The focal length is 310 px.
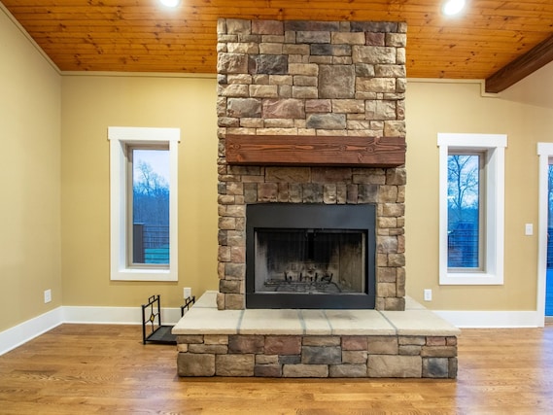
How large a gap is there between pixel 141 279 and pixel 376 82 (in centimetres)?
290

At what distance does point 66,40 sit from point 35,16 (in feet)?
0.84

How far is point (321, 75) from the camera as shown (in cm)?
249

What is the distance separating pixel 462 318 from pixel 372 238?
1544 millimetres

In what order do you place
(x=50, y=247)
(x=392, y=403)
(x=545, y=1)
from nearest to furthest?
(x=392, y=403) → (x=545, y=1) → (x=50, y=247)

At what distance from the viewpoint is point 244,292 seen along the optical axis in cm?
252

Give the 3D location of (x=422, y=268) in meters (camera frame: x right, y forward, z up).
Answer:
(1.51, 3.18, -0.63)

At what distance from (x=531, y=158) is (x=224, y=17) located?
3287 mm

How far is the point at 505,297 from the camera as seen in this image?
3.17m

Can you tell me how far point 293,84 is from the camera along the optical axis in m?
2.48

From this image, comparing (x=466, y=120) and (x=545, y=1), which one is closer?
(x=545, y=1)

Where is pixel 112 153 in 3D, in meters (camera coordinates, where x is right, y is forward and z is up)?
(-1.68, 3.18, 0.56)

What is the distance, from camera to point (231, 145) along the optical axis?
2.31 meters

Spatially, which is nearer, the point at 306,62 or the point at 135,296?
the point at 306,62

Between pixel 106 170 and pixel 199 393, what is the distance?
234cm

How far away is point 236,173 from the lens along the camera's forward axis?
251 centimetres

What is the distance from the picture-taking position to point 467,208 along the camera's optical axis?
10.9ft

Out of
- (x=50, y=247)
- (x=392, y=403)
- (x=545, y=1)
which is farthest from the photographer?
(x=50, y=247)

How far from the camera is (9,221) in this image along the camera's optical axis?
2.61m

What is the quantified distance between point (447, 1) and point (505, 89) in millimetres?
1363

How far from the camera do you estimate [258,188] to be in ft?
8.26

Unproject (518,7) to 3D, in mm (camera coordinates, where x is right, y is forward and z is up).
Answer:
(1898, 2400, 1571)

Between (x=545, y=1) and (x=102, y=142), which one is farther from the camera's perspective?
(x=102, y=142)
